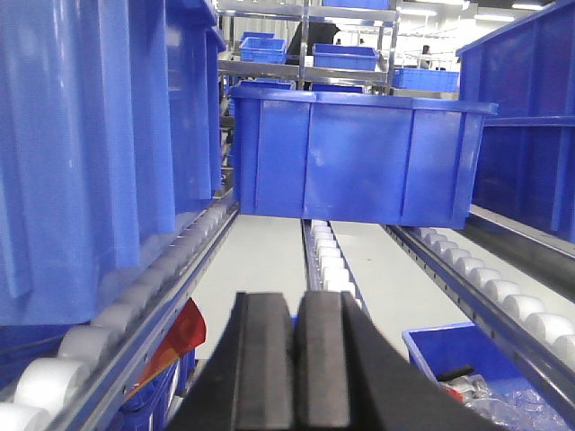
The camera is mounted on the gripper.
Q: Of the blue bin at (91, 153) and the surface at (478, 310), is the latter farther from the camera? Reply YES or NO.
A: YES
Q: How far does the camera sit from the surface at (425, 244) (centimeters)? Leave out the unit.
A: 52.6
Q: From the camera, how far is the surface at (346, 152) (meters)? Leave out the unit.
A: 0.609
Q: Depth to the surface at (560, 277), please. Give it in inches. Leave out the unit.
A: 19.3
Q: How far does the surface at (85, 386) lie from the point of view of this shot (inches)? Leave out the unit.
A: 9.3
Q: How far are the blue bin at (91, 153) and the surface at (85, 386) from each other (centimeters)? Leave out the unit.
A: 12.4
